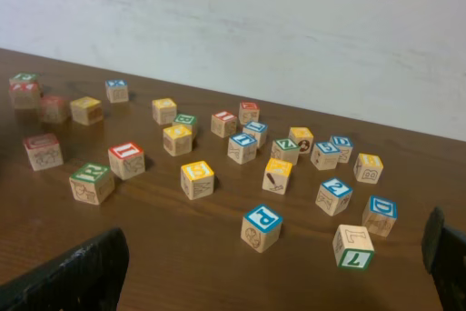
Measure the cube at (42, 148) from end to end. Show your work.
Real span ≈ 3.9 cm
Edges: (39, 135), (47, 167)
Apparent span = √((47 − 39)² + (167 − 135)²) = 33 px
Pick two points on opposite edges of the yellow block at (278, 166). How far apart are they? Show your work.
Real span ≈ 2.8 cm
Edges: (268, 164), (289, 169)
Apparent span = √((289 − 268)² + (169 − 164)²) = 22 px
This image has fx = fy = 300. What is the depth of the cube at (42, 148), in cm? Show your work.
Distance from the camera = focal length × real span ÷ apparent span = 300 × 3.9 ÷ 33 = 35.5 cm
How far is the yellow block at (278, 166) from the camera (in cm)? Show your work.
Distance from the camera = focal length × real span ÷ apparent span = 300 × 2.8 ÷ 22 = 38.2 cm
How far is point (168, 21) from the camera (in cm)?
57.5
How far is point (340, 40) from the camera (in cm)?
55.2
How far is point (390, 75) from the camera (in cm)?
57.2
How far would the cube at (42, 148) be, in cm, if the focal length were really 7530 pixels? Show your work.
Distance from the camera = focal length × real span ÷ apparent span = 7530 × 3.9 ÷ 33 = 889.9 cm
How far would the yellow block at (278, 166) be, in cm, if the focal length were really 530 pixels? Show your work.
Distance from the camera = focal length × real span ÷ apparent span = 530 × 2.8 ÷ 22 = 67.5 cm
